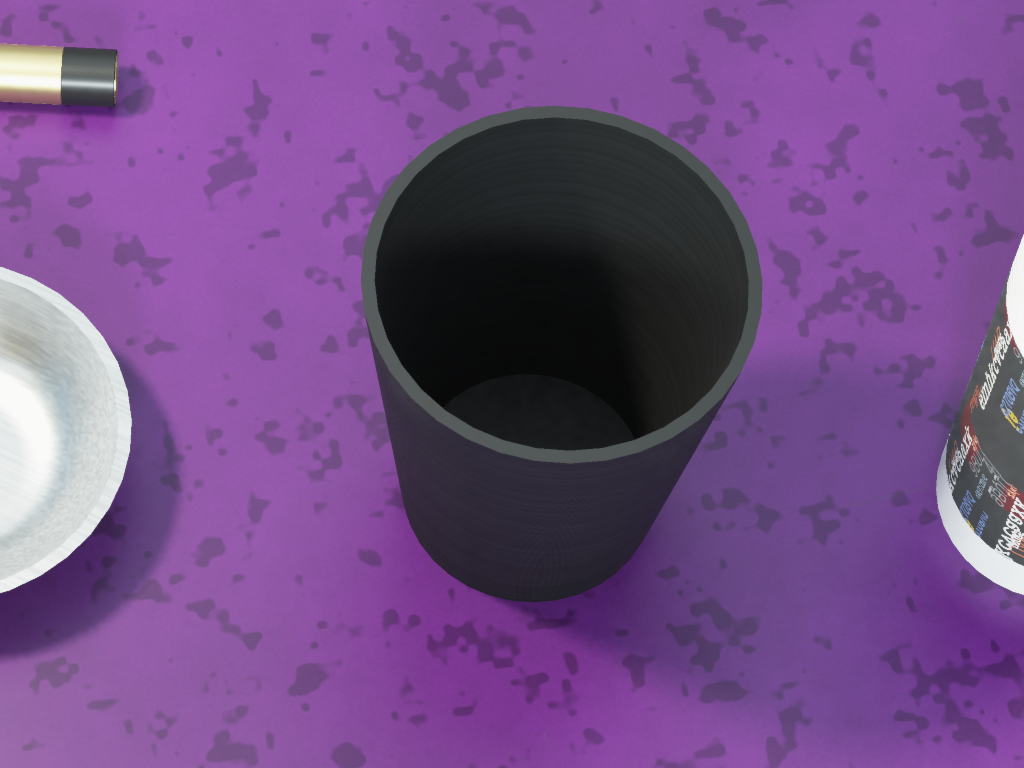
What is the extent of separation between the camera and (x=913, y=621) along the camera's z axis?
98.2 centimetres

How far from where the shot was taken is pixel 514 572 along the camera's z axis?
3.137 feet

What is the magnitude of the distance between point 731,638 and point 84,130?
20.5 centimetres

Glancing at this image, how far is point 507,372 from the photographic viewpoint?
0.998 metres

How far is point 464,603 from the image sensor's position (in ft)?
3.205

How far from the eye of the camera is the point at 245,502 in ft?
3.231

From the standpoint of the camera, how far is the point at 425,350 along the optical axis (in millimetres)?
965

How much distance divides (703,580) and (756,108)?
0.427ft

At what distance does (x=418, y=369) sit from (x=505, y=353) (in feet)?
0.105

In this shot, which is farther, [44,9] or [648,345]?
[44,9]

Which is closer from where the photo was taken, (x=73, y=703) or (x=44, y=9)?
(x=73, y=703)

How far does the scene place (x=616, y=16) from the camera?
1051 millimetres

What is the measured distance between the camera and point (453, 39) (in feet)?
3.427

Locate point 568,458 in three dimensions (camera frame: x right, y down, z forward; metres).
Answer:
(0.012, 0.016, 0.878)

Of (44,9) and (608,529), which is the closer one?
(608,529)

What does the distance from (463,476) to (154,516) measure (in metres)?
0.108

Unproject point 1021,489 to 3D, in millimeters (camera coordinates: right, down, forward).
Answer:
(116, 24, 944)
